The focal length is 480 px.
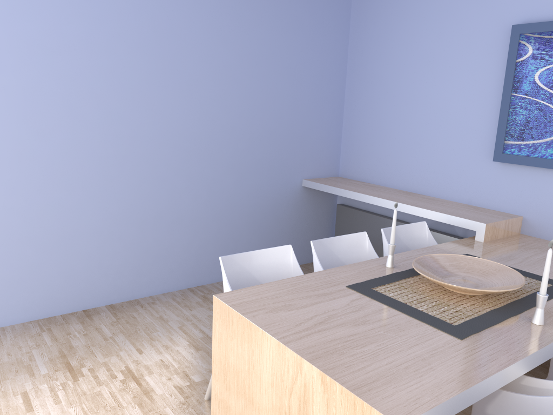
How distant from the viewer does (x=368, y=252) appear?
288 centimetres

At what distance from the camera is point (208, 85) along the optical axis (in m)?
3.69

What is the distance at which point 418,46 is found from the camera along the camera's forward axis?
3835mm

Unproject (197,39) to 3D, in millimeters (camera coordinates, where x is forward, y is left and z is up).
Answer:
(3564, 585, 1252)

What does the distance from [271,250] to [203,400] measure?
85 cm

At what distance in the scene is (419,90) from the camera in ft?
12.7

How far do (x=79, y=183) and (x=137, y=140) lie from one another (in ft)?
1.65

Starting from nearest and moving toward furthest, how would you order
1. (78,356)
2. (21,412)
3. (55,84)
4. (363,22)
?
(21,412) → (78,356) → (55,84) → (363,22)

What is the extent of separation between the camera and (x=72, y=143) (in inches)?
126

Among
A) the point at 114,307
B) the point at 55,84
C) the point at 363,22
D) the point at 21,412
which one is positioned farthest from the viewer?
the point at 363,22

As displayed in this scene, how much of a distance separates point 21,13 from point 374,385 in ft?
9.44

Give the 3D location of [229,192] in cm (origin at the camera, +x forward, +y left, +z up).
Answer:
(399, 39, 13)

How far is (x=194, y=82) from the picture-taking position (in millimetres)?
3618

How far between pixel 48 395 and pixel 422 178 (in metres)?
3.03

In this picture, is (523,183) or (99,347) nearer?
(99,347)

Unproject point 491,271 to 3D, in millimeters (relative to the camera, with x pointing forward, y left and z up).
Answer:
(2341, -1049, -313)

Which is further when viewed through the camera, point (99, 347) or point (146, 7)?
point (146, 7)

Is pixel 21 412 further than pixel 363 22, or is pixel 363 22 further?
pixel 363 22

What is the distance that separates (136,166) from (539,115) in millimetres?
2748

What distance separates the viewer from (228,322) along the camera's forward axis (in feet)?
6.41

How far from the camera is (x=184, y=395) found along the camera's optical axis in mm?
2521

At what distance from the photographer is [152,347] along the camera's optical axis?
2.99 m

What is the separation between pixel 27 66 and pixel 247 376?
2348mm
